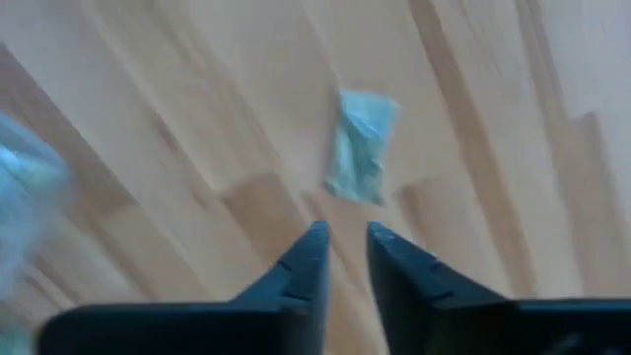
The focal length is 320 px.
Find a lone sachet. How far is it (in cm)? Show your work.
Position in the image: (361, 146)
Edge pixels: (352, 200), (370, 93)
Size in the image = sqrt((370 - 352)^2 + (200 - 93)^2) = 109 px
Actual size ≈ 6.1 cm
Depth = focal length * actual size / size in the image = 320 * 6.1 / 109 = 17.9 cm
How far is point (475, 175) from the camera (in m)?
0.182
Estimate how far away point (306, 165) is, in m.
0.177
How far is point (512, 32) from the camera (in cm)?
15.2
